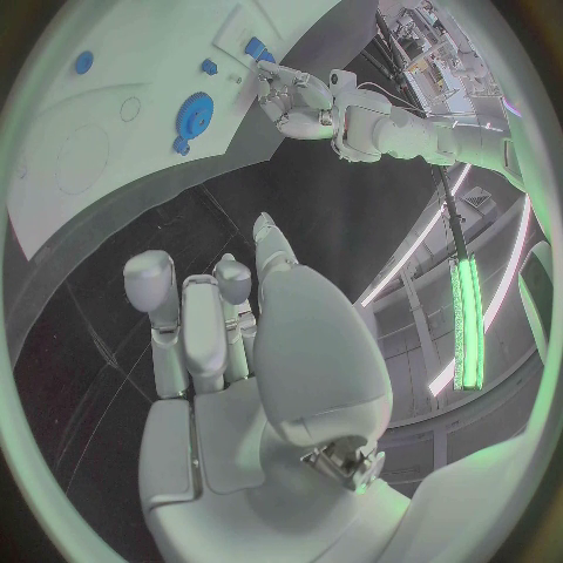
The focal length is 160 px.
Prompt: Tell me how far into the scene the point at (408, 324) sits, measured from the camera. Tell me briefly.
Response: The camera sees the point at (408, 324) at a depth of 213.9 centimeters.

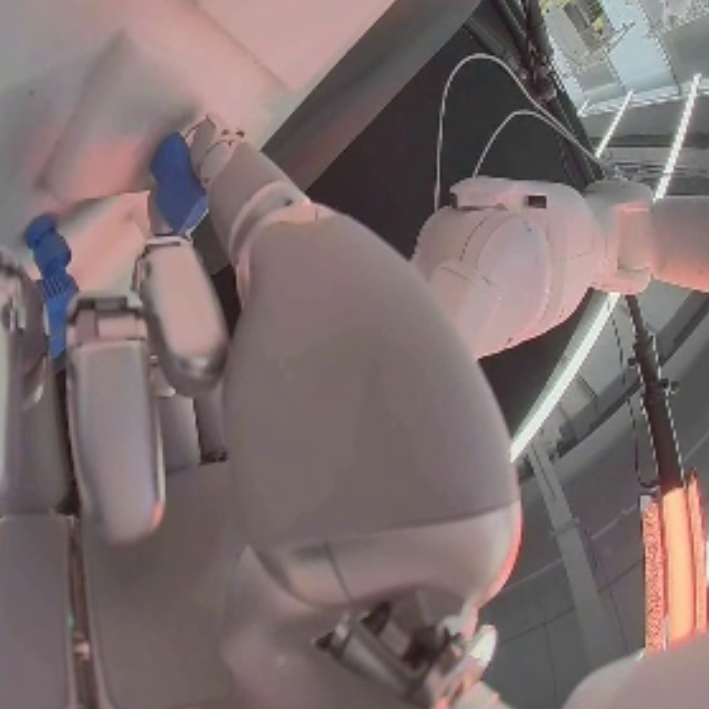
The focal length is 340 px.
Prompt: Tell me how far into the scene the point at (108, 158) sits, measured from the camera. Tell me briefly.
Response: The camera sees the point at (108, 158) at a depth of 8.2 centimeters.

